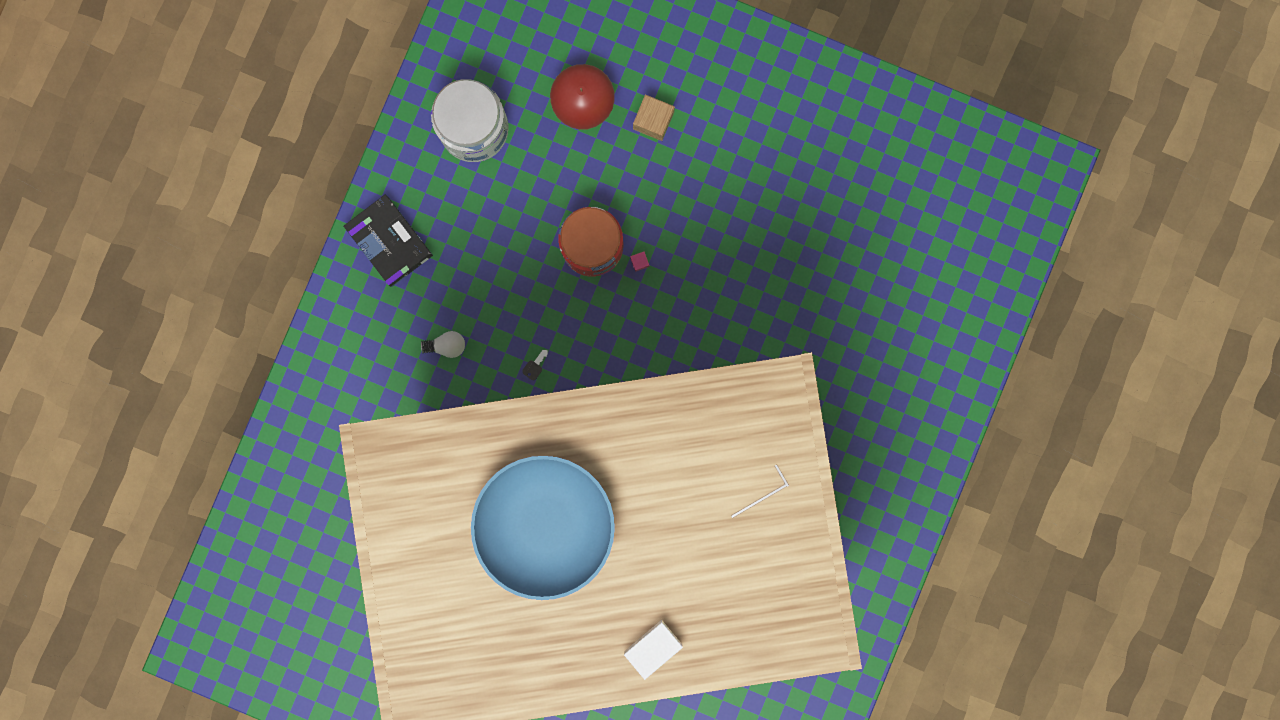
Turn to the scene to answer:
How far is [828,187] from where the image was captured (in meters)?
2.107

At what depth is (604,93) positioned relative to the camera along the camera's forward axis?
2048mm

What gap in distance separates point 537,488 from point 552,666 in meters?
0.161

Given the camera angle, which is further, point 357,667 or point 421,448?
point 357,667

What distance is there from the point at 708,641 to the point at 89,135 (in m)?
1.857

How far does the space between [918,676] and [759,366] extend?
59.16 inches

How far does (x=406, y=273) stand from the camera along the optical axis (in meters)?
2.086

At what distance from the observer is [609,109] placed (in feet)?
6.771

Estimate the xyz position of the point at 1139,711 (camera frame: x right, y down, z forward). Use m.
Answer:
(0.856, 0.602, 2.881)

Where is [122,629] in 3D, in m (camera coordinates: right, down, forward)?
(-0.888, 0.463, 2.887)

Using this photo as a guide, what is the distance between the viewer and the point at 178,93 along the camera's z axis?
9.622 feet

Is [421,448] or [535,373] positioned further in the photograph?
[535,373]

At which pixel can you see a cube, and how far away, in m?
(653, 117), 2.072 m

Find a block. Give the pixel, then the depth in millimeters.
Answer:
(639,261), 2084 millimeters

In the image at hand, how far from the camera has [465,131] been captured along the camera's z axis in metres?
2.004

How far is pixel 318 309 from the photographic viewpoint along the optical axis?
2.099 meters

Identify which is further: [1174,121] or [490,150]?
[1174,121]

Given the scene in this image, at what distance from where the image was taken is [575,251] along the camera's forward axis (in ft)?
6.589

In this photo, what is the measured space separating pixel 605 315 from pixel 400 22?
41.90 inches
